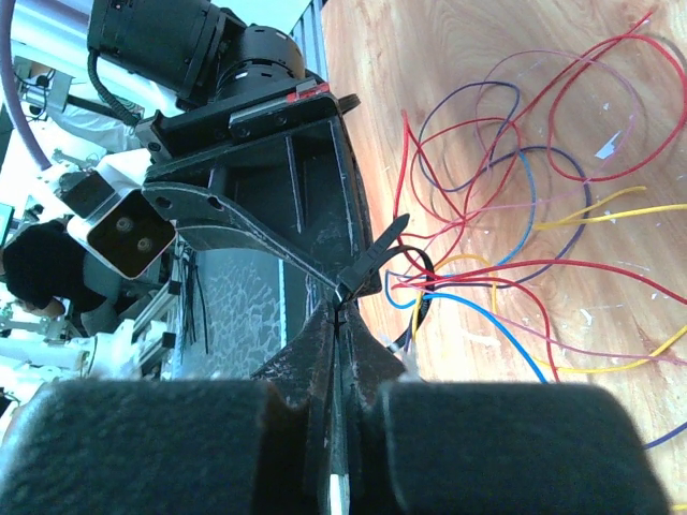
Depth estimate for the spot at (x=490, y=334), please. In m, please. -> roughly 0.271 metres
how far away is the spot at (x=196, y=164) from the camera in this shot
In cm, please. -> roughly 19.5 centimetres
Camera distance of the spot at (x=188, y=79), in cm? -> roughly 24.4 centimetres
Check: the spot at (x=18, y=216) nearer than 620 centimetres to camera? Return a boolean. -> true
